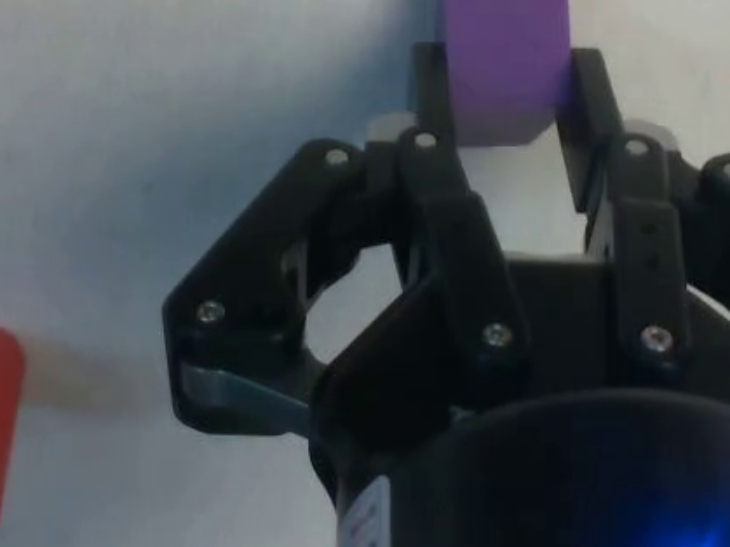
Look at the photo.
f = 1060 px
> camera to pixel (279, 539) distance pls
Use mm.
396 mm.
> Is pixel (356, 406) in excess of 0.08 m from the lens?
yes
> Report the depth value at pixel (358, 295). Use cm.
Roughly 32.7 cm.
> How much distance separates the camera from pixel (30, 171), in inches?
That's 11.2 in.
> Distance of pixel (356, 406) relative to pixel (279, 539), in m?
They're about 0.270 m apart.
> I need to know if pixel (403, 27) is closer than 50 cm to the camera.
yes
